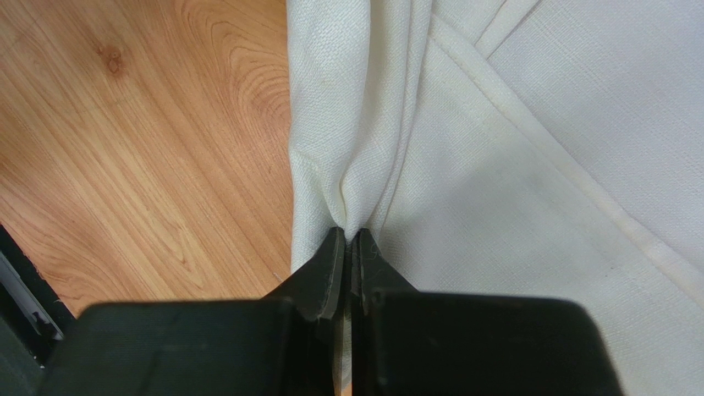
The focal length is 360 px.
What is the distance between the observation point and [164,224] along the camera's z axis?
17.6 cm

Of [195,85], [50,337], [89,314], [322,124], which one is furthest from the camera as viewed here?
[50,337]

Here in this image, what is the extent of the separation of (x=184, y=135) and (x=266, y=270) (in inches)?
2.94

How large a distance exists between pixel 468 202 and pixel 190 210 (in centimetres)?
12.8

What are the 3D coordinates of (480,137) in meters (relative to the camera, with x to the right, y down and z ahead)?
(0.052, -0.023, 0.137)

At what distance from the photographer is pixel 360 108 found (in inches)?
4.99

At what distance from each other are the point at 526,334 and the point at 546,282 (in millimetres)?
131

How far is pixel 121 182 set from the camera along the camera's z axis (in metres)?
0.176

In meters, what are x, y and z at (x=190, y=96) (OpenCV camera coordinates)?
(-0.072, -0.046, 0.162)

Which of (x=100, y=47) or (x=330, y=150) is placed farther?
(x=100, y=47)

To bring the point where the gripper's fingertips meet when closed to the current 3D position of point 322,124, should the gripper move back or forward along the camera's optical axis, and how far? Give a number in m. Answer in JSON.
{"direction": "back", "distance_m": 0.026}

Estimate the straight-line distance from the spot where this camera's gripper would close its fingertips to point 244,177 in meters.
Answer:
0.056

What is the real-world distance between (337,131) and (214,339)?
0.099 m

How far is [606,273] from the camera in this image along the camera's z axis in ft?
0.454

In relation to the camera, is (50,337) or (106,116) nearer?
(106,116)

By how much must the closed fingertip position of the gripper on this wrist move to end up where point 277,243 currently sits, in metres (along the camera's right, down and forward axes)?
(-0.032, 0.005, 0.017)

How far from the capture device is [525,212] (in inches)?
5.51

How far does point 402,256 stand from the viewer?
15.0 centimetres

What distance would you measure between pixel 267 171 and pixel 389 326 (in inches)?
5.35

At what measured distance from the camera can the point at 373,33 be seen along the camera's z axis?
13.0cm

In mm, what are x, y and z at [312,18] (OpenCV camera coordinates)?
(-12, -61, 121)

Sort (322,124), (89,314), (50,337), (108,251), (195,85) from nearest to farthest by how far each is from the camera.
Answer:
(89,314) < (322,124) < (195,85) < (108,251) < (50,337)

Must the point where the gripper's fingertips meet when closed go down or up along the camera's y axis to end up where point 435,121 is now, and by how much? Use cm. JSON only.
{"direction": "up", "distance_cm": 4.7}

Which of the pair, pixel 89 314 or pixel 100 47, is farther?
pixel 100 47

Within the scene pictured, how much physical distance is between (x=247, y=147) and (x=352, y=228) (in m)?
0.064

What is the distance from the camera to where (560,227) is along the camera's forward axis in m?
0.139

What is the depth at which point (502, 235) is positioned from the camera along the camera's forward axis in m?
0.143
